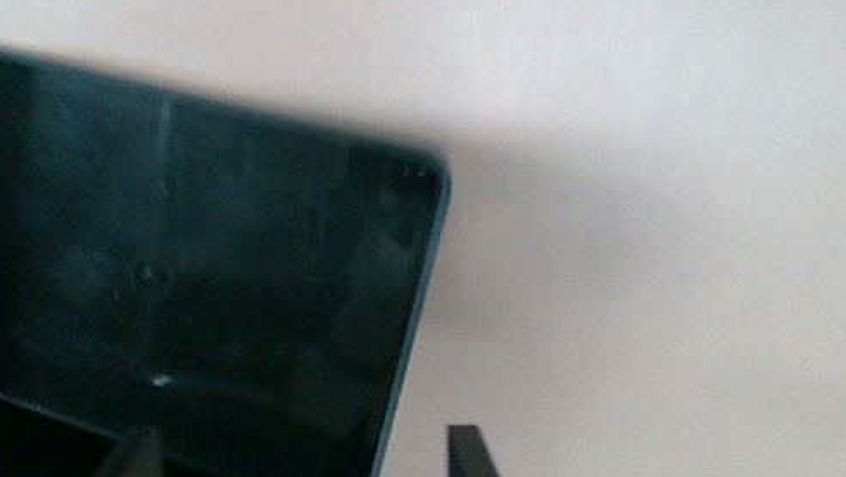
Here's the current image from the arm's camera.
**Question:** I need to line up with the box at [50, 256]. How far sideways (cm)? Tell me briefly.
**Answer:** Should be 16.8 centimeters to the left.

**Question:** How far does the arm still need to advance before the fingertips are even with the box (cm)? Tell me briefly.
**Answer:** 24.5 centimeters or so.

